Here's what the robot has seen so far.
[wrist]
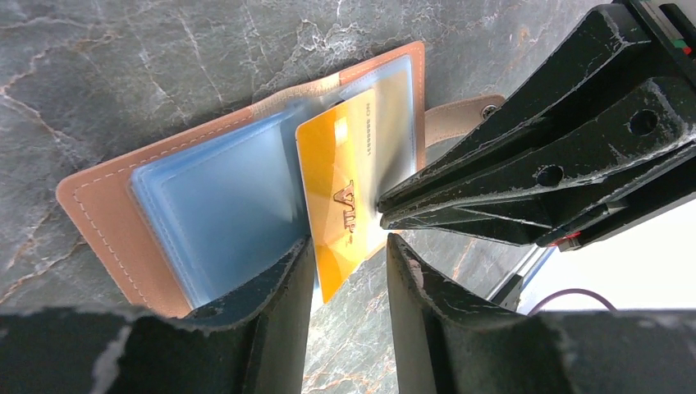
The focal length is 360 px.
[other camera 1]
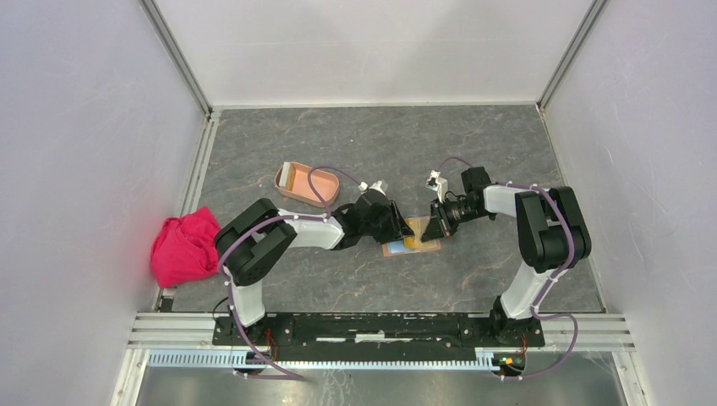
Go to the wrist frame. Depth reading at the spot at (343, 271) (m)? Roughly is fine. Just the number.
0.17
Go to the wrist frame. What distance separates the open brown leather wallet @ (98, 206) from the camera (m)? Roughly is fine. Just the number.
0.10
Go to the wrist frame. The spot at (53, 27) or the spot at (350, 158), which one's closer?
spot at (53, 27)
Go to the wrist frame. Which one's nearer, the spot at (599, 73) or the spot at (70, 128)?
spot at (70, 128)
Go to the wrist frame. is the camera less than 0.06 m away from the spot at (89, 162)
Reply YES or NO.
NO
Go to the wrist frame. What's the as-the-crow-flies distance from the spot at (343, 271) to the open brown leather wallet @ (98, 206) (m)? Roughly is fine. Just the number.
0.10
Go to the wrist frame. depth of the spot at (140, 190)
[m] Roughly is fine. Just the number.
0.10
